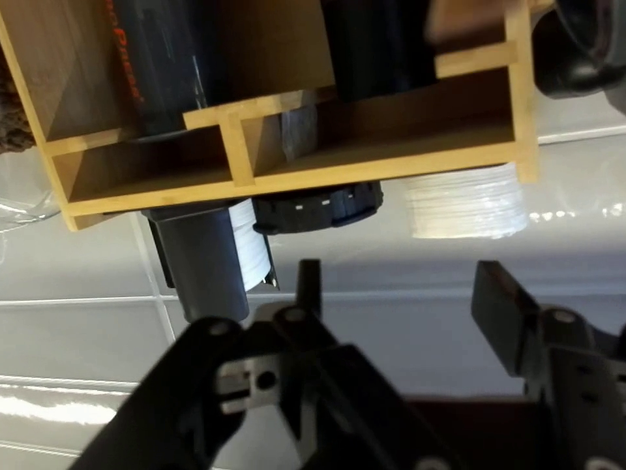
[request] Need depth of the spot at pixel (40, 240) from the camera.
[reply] 49.0 centimetres
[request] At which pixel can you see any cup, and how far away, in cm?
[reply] (469, 424), 8.8 centimetres
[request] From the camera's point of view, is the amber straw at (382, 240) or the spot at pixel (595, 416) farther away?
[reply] not in view
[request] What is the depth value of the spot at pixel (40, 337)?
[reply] 54.0 centimetres
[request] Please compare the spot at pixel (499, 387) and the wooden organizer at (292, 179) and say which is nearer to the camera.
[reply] the wooden organizer at (292, 179)
